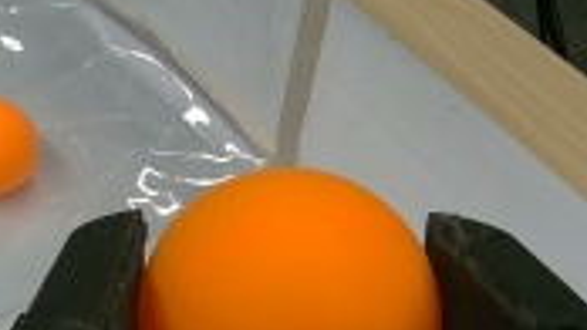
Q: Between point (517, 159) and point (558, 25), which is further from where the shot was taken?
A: Point (558, 25) is more distant.
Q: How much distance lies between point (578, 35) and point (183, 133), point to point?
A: It's about 131.6 cm.
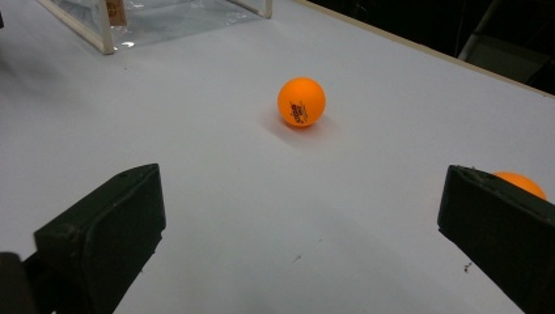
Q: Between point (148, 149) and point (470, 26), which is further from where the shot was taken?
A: Point (470, 26) is more distant.
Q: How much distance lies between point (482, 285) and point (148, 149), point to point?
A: It's about 23.2 cm.
